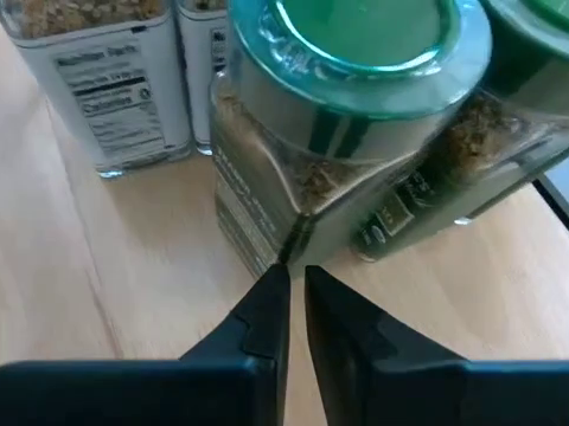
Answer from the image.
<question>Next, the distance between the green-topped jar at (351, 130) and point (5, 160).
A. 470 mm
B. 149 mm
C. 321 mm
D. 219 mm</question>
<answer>D</answer>
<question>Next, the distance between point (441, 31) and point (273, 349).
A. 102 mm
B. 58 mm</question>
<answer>B</answer>
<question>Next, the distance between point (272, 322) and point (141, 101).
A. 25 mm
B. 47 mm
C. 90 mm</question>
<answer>C</answer>
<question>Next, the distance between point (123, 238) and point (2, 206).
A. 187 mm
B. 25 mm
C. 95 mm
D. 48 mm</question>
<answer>C</answer>
